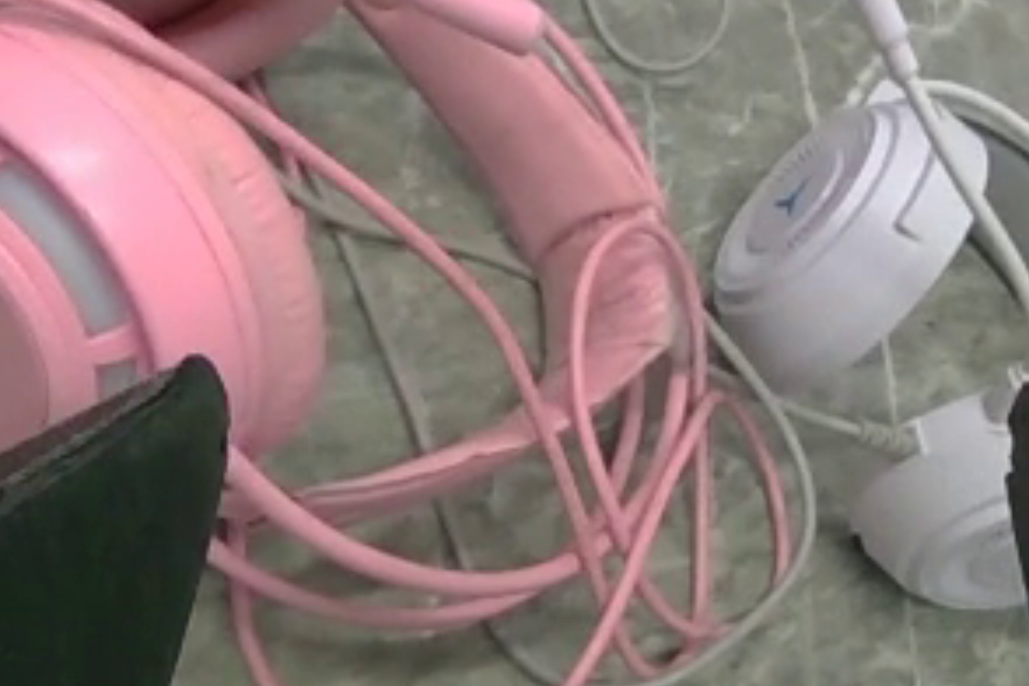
**Looking through the camera, which side of the white ear cup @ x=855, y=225 does the pink headphones sit on, right or left?**
Left

**To focus on the white ear cup instead of the pink headphones, should a photographer set the lens farther or nearer?**
Farther

**Suppose the robot spins its wrist half a turn around the camera's viewing axis. Would the white ear cup then appear left or right of the pink headphones?**
Left

